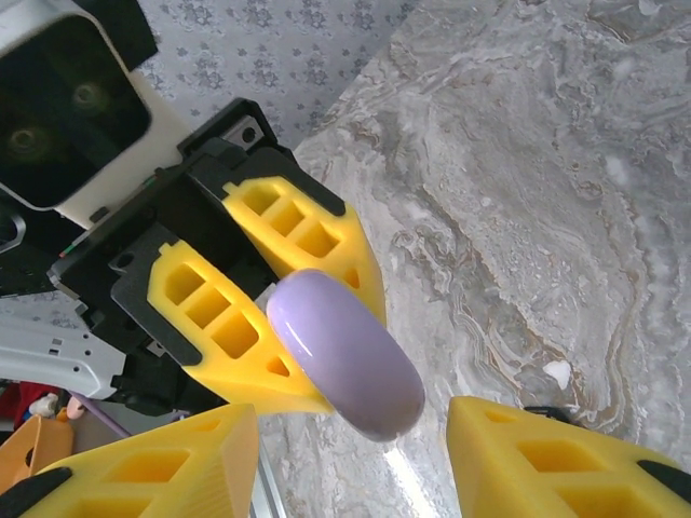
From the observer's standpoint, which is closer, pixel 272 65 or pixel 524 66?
pixel 524 66

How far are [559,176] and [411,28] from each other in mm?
378

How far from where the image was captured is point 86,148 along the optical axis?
4.46 inches

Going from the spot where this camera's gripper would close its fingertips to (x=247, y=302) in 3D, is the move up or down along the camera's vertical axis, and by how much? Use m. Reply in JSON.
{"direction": "up", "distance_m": 0.023}

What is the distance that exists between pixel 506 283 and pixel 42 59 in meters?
0.361

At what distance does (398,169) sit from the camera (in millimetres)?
524

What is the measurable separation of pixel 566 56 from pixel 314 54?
39.3 cm

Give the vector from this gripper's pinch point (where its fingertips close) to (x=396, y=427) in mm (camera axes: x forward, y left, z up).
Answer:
(3, -10, -3)

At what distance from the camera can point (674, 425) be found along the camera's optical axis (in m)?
0.269

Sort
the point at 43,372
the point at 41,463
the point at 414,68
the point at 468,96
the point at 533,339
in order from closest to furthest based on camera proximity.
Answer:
the point at 533,339 < the point at 43,372 < the point at 468,96 < the point at 414,68 < the point at 41,463

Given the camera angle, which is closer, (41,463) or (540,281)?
(540,281)

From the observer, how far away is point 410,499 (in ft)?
1.160

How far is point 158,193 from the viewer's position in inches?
5.38

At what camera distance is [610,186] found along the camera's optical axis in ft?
1.164

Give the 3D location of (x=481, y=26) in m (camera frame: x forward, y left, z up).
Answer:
(0.536, -0.172, 0.299)

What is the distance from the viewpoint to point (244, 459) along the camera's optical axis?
84 millimetres

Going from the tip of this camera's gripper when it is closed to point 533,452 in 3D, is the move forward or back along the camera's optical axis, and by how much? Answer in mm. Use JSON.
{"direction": "back", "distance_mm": 23}

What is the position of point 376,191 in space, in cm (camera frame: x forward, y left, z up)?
(53.4, -3.7, 8.6)

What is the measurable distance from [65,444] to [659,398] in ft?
2.912

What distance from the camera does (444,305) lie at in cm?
40.8

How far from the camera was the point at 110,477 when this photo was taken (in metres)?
0.064

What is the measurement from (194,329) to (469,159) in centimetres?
41.0

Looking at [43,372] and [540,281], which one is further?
[43,372]

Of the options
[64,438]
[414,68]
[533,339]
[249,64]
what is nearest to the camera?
[533,339]

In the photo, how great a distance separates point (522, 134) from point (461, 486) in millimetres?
419

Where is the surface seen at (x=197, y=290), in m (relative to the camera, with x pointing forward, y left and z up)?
(0.121, 0.043, -0.009)

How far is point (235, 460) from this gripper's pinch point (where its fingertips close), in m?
0.027
